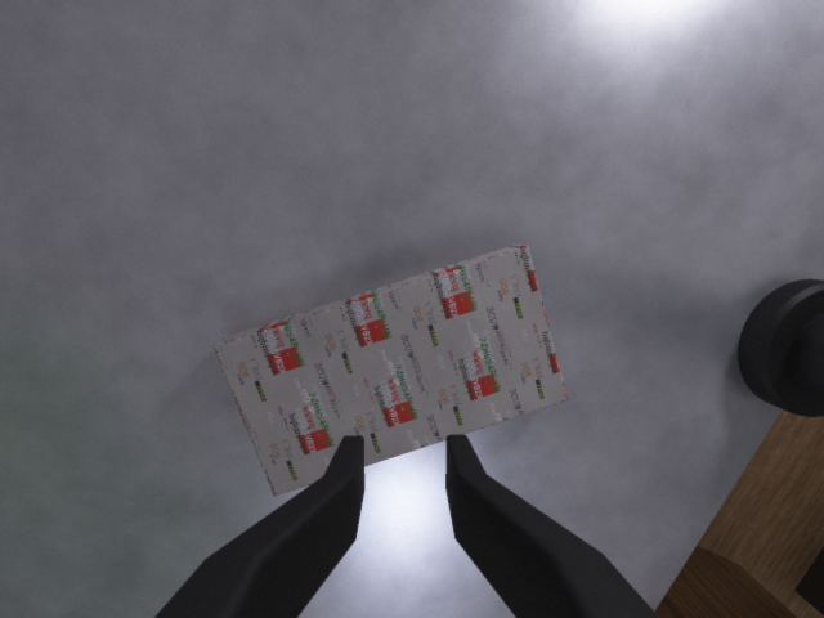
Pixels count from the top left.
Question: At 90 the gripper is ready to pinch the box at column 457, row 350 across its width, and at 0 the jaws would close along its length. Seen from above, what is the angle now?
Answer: 17°

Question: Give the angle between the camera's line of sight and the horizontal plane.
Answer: 80°

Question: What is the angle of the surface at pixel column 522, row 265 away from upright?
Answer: 90°

